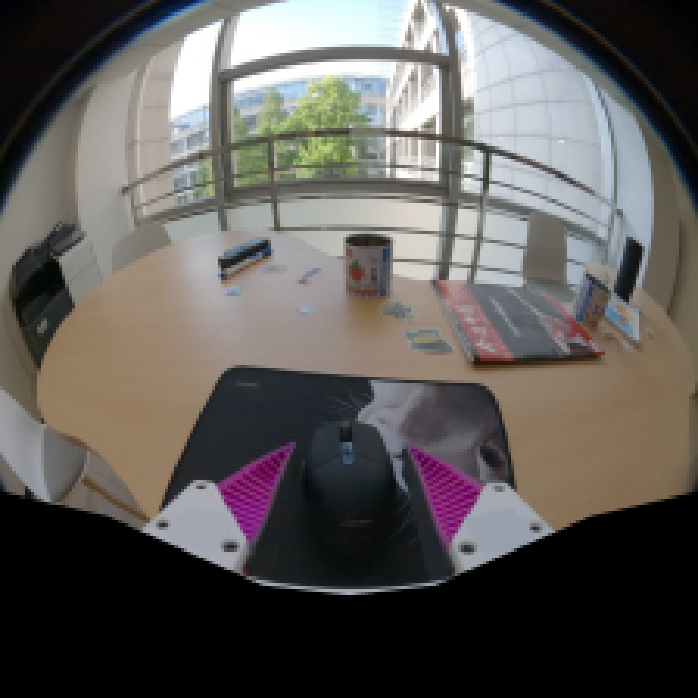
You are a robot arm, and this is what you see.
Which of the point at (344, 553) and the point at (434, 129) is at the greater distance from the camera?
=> point at (434, 129)
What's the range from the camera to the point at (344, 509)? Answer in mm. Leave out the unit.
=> 146
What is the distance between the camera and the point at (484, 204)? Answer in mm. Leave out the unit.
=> 1366
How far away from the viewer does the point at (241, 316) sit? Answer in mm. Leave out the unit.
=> 383
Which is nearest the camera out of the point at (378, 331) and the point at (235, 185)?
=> point at (378, 331)
